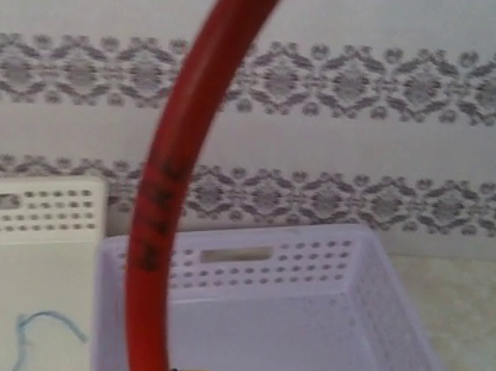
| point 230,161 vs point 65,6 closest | Point 65,6 |
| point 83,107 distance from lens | 50.4cm |
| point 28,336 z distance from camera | 49.1cm |
